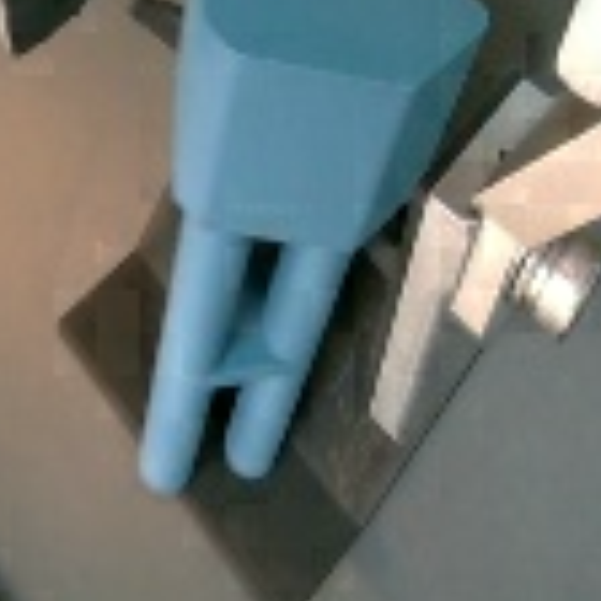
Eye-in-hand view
sensor-to-point (372,8) distance ... 18.6 centimetres
sensor-to-point (190,421) distance ... 25.8 centimetres
sensor-to-point (2,356) distance ... 36.9 centimetres
sensor-to-point (340,533) distance ... 29.9 centimetres
sensor-to-point (372,228) distance ... 20.7 centimetres
